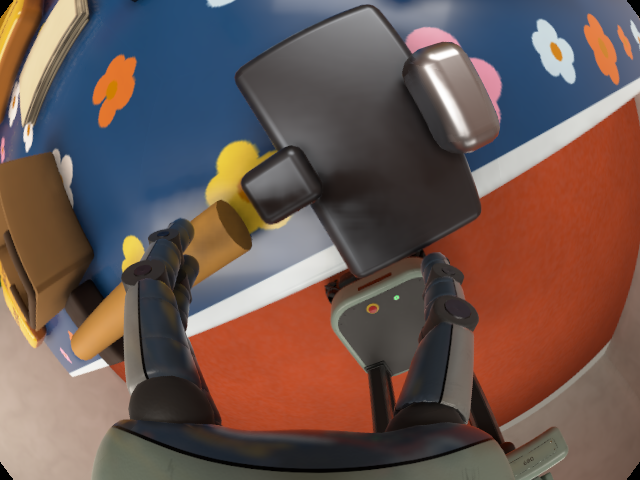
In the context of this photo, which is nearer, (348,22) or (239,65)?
(348,22)

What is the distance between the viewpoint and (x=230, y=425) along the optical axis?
74.31 inches

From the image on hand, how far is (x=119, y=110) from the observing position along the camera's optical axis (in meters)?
0.151

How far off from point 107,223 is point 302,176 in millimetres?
262

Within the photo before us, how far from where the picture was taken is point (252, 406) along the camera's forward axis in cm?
163.4

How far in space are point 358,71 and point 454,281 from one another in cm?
11.0

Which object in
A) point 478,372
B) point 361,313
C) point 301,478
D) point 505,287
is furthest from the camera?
point 478,372

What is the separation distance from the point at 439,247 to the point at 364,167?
41.57 inches

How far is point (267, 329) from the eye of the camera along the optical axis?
1.252 m

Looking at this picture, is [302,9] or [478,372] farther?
[478,372]

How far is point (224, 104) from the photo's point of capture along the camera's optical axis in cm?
15.2

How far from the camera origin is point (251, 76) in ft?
0.308

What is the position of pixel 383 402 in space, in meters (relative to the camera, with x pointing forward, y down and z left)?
(0.756, 0.648, -0.253)

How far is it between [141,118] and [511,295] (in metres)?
1.708

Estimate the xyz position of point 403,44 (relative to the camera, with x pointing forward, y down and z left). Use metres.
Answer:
(0.084, -0.098, -0.042)

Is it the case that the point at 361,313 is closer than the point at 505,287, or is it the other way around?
the point at 361,313

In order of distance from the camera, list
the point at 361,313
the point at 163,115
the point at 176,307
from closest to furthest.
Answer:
the point at 176,307 < the point at 163,115 < the point at 361,313

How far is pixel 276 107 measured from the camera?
0.328 ft

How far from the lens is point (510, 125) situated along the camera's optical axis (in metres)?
0.138

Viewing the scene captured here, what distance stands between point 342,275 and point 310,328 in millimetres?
400

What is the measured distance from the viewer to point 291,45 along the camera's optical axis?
87 millimetres

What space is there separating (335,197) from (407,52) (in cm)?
8.6

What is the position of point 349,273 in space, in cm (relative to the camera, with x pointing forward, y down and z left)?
(102.4, 14.8, -13.0)
